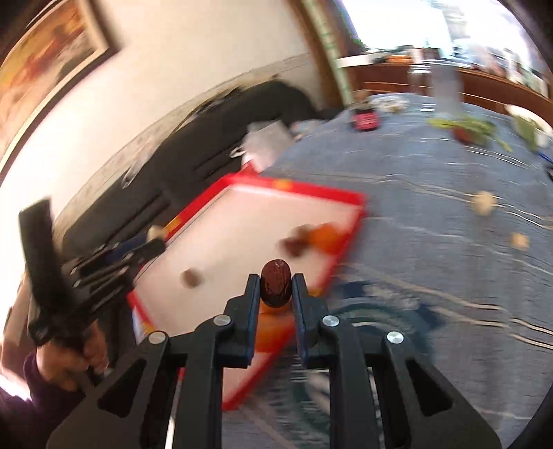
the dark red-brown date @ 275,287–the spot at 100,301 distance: 13.7 centimeters.
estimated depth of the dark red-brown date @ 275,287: 10.7 centimeters.
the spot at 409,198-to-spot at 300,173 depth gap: 13.1 centimeters.
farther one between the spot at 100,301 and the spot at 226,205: The spot at 226,205.
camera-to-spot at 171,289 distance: 25.0 centimeters.
